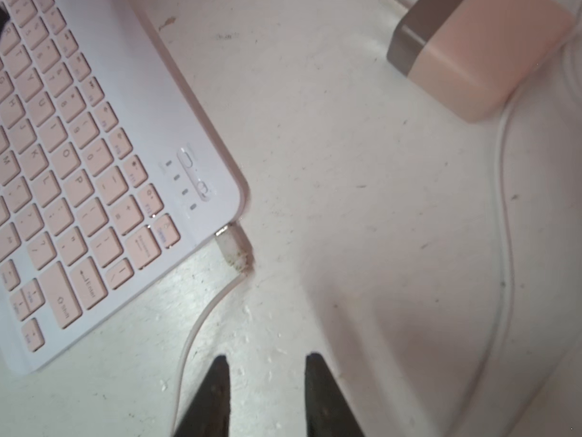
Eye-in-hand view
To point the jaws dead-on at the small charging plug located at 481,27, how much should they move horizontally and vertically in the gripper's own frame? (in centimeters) right: 7.4 centimeters, up: 8.5 centimeters
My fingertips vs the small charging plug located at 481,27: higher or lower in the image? lower
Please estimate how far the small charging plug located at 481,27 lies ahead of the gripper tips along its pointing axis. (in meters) roughly 0.063 meters
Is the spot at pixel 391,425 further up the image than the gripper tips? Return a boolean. false
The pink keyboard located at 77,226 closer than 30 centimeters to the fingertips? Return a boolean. true
